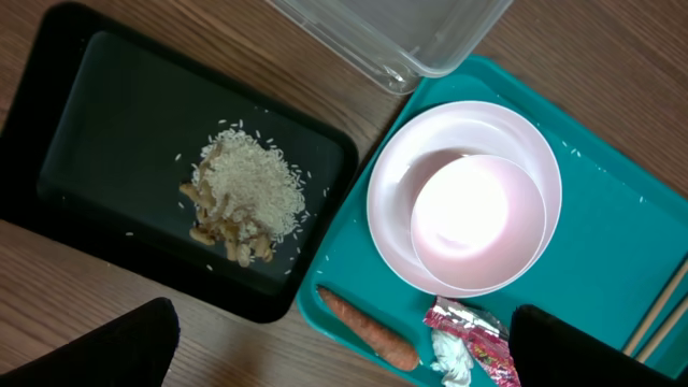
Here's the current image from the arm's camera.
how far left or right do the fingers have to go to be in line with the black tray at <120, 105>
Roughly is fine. 20 centimeters to the left, roughly.
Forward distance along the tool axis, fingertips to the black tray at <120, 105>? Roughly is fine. The black tray at <120, 105> is 25 centimeters ahead.
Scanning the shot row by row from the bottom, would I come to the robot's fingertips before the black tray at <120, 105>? Yes.
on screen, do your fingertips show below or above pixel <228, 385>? The fingertips appear above pixel <228, 385> in the image.
